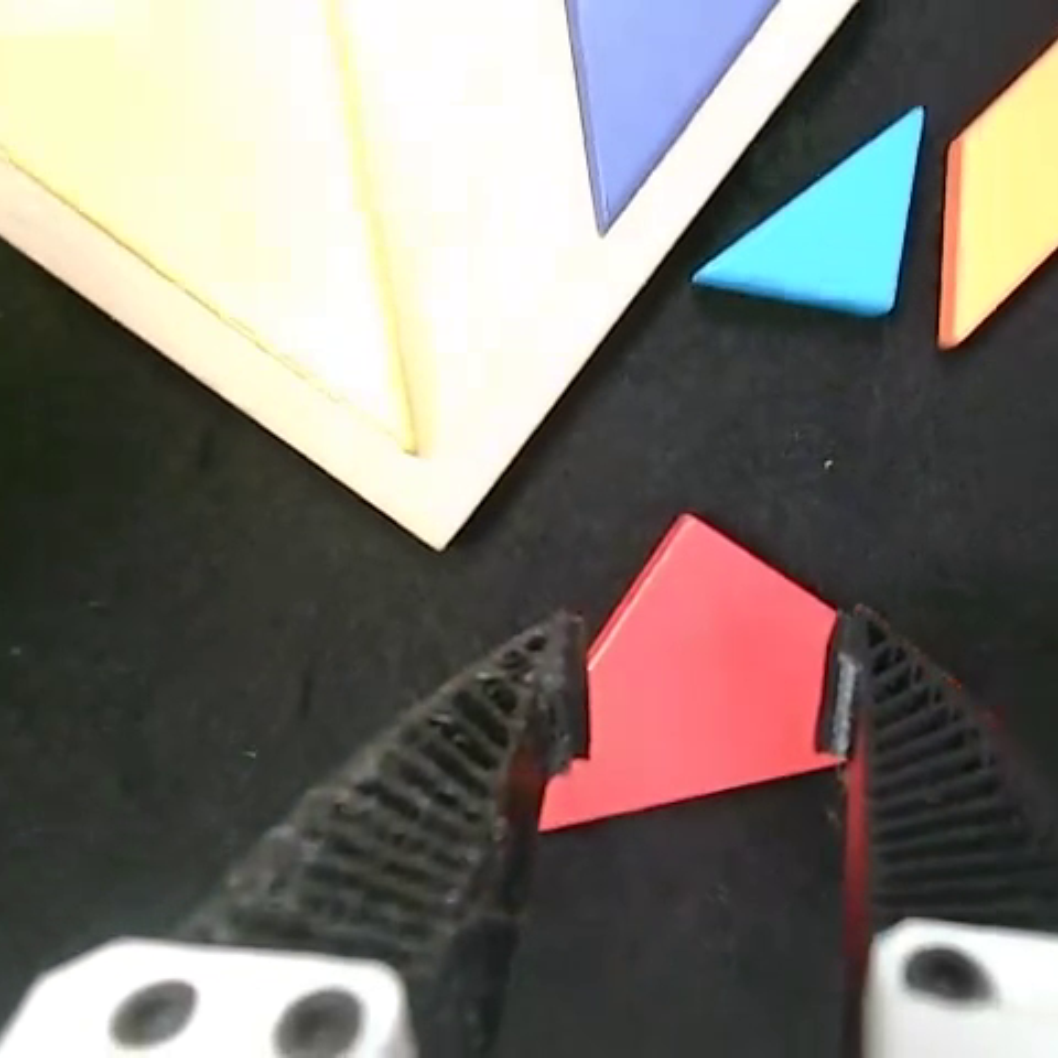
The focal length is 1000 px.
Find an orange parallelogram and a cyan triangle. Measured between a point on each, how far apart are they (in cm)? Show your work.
Orange parallelogram: at (1054, 166), depth ≈ 17.2 cm
Cyan triangle: at (834, 221), depth ≈ 16.9 cm
Gap in the image plane ≈ 3.9 cm
Depth gap = 17.2 - 16.9 = 0.3 cm
Distance = √(gap in the image plane² + depth gap²) = √(3.9² + 0.3²) = 3.9 cm
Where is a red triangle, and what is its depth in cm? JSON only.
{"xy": [713, 706], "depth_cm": 17.6}
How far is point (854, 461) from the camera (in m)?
0.180
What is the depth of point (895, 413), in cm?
18.0
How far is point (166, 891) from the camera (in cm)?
17.5
